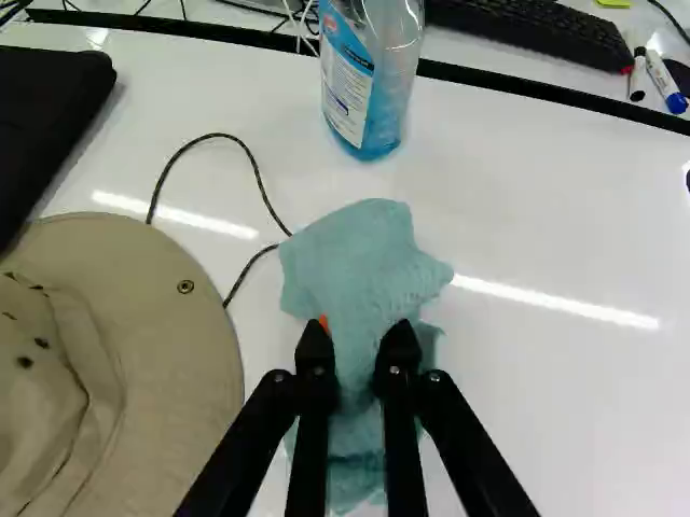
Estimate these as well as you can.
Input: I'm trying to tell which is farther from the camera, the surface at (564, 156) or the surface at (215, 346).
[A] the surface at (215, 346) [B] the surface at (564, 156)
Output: [B]
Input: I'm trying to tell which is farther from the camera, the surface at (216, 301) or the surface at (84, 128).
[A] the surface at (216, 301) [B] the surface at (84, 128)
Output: [B]
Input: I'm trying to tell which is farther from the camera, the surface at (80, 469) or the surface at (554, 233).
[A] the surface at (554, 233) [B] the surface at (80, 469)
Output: [A]
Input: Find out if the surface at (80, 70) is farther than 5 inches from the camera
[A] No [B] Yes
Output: [B]
